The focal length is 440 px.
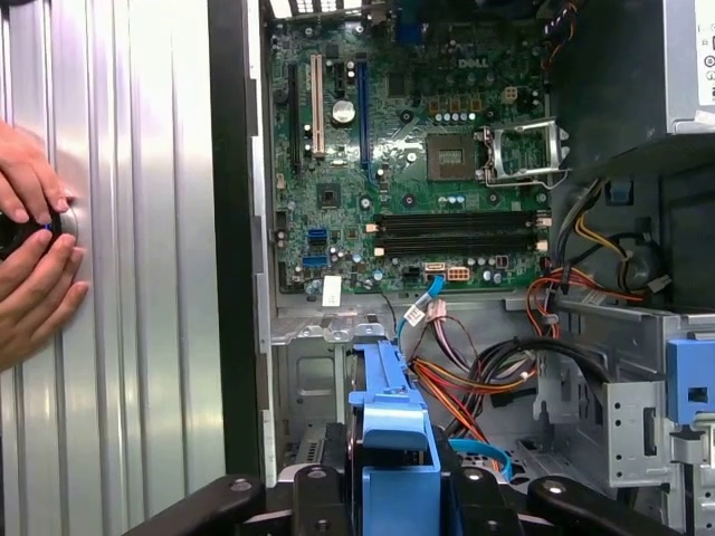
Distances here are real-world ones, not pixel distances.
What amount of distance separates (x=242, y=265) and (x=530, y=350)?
23.9 cm

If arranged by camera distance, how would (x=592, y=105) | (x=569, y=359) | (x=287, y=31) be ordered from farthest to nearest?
(x=287, y=31) → (x=569, y=359) → (x=592, y=105)

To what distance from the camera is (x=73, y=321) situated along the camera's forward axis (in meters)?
0.410

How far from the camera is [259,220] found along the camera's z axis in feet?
0.798

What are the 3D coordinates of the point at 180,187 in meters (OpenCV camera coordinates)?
(-0.165, -0.081, 0.410)

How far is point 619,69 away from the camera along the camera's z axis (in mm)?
294

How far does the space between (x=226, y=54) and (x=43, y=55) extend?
11.46 inches

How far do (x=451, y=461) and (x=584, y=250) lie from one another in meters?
0.345

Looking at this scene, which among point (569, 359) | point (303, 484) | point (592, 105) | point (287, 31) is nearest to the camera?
point (303, 484)

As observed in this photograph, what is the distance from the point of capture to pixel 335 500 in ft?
0.312

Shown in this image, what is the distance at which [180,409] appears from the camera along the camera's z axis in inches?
16.28

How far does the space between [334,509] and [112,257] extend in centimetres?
39.6

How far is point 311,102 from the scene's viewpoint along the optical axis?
38.6 cm

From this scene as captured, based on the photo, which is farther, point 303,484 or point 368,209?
point 368,209

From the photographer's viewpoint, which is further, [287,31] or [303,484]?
[287,31]

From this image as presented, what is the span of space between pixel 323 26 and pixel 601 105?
0.240m

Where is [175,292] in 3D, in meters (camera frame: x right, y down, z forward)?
(-0.170, 0.017, 0.412)

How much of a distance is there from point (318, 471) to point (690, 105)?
0.941ft

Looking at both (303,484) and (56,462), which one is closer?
(303,484)

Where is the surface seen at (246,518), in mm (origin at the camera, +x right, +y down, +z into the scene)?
(-24, 53, 95)

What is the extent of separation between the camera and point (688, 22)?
0.825ft

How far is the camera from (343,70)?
388 mm

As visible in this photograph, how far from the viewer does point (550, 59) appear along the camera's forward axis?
38.3cm
